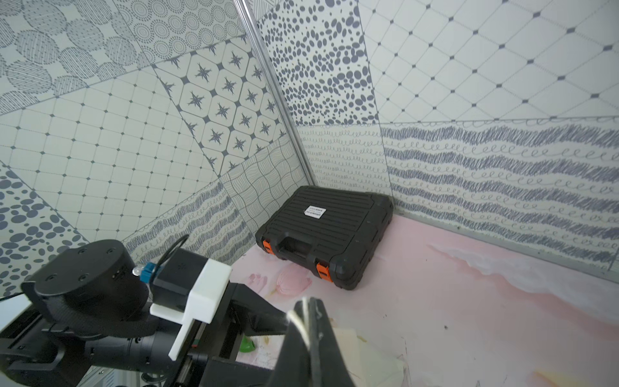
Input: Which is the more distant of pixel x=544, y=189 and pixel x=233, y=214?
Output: Pixel x=233, y=214.
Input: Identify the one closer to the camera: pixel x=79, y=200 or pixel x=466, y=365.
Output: Pixel x=466, y=365.
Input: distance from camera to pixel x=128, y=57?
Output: 21 inches.
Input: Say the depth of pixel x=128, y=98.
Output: 22 inches.
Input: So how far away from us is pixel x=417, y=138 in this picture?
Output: 20 inches.
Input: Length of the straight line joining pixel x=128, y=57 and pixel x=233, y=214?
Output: 20 inches.
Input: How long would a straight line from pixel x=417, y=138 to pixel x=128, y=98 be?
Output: 29 inches.
